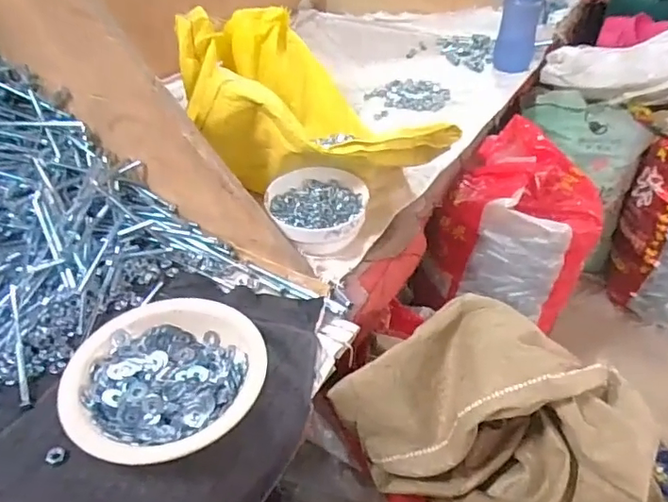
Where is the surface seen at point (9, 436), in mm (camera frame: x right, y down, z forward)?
(-289, 165, 480)

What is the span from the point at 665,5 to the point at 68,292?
5.708ft

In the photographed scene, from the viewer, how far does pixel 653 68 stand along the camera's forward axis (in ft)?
3.971

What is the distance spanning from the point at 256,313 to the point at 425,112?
0.658 meters

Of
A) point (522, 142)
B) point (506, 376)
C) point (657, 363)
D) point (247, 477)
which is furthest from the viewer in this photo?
point (657, 363)

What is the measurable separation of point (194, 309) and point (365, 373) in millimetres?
188

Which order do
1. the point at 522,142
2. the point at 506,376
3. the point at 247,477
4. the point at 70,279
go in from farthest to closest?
the point at 522,142, the point at 70,279, the point at 506,376, the point at 247,477

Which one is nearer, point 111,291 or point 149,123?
point 111,291

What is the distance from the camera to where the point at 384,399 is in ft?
1.846

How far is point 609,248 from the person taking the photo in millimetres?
1377

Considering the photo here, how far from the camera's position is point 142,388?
480mm

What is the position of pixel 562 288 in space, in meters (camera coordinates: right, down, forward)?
(0.409, 0.067, 0.962)

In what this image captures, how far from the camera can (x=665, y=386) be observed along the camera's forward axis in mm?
1171

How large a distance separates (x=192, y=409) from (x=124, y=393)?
0.068 metres

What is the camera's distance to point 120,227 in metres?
0.673

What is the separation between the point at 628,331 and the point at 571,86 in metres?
0.608

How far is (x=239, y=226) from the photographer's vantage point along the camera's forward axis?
2.161 feet

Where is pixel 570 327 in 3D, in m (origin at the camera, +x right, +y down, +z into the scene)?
(0.595, 0.194, 1.356)

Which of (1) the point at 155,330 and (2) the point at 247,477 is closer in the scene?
(2) the point at 247,477

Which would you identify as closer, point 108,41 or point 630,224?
point 108,41

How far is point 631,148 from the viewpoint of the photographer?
125.1 cm

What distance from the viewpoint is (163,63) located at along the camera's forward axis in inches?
46.90

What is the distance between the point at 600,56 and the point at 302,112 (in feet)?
2.511
